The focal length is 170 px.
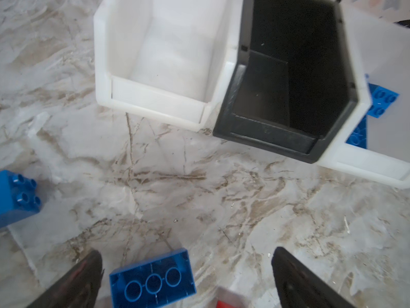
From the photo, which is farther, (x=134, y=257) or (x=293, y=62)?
(x=293, y=62)

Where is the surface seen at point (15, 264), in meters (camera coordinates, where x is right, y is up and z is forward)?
(-0.159, -0.086, 0.123)

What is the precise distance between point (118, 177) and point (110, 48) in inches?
4.47

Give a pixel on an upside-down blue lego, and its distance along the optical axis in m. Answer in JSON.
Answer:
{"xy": [152, 278], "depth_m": 0.135}

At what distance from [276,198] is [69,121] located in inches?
9.74

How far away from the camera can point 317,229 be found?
0.21 metres

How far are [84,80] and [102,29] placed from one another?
0.276ft

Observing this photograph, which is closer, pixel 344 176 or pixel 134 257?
pixel 134 257

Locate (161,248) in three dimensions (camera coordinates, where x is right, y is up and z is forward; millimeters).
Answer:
(-42, -85, 159)

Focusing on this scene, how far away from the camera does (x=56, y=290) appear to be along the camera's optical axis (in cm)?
5.9

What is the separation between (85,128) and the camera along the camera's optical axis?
0.579ft

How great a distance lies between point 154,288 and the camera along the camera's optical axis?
0.13 m

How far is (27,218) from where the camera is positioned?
136mm

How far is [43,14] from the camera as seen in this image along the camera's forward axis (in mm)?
212

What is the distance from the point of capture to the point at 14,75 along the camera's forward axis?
0.17 m

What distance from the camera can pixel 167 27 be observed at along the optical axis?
0.842ft

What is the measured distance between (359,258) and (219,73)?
248 millimetres

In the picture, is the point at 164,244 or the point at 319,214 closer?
the point at 164,244
